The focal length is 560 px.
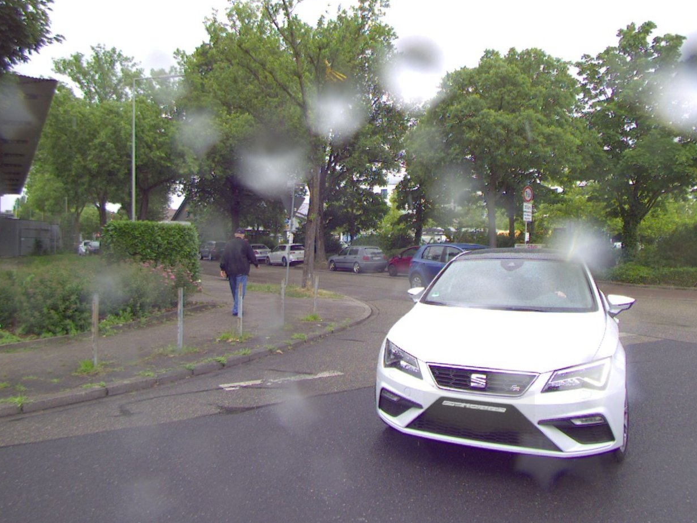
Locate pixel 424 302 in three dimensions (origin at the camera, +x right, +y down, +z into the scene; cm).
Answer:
(67, 35, 503)

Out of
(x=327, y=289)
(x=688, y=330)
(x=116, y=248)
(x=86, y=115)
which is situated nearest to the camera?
(x=688, y=330)

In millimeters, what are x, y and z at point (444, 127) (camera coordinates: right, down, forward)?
(3402, -4625, 19964)

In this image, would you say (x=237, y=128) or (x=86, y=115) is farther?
(x=86, y=115)

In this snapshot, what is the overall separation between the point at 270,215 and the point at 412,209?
24135 mm

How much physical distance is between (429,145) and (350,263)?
10427 millimetres

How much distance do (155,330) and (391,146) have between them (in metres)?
25.3

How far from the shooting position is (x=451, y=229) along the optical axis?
105 feet

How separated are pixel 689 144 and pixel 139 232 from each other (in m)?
19.2

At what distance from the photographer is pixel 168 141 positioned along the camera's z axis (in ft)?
93.9

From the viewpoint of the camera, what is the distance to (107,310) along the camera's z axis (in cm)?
948

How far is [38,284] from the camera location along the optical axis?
7.99 meters

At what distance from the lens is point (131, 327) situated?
8.94 metres

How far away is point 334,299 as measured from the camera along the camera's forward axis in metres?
13.9

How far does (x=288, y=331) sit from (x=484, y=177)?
681 inches

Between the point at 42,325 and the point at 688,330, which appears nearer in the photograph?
the point at 42,325

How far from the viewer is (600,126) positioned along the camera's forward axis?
2188cm

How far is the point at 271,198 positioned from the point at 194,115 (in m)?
16.6

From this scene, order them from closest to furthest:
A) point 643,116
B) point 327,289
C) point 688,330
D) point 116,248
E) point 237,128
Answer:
point 688,330 < point 116,248 < point 327,289 < point 237,128 < point 643,116

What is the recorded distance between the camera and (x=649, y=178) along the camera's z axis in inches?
898

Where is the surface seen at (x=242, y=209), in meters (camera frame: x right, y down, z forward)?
(-9.24, -4.33, 47.90)

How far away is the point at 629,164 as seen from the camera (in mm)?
20622

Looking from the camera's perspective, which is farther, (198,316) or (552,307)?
(198,316)
